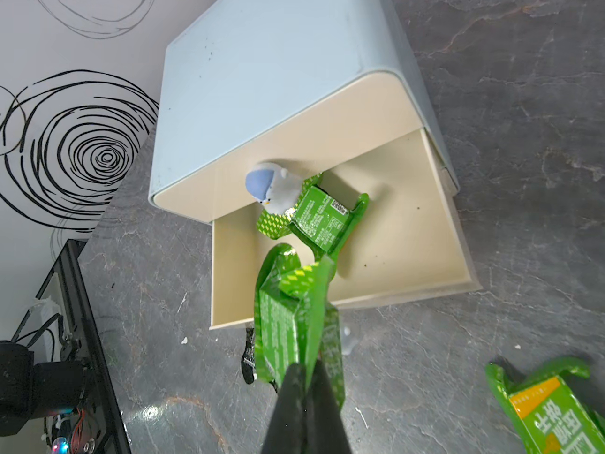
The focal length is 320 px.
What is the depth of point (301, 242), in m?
0.251
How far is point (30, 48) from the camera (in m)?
0.513
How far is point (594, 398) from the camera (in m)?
0.180
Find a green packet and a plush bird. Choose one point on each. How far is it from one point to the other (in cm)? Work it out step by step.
Green packet: pixel (574, 445), depth ≈ 16.7 cm
Plush bird: pixel (271, 183), depth ≈ 17.0 cm
Difference in the image plane ≈ 20.7 cm
Depth difference = 17.0 − 16.7 = 0.3 cm
Total distance = √(difference in the image plane² + depth difference²) = √(20.7² + 0.3²) = 20.7 cm
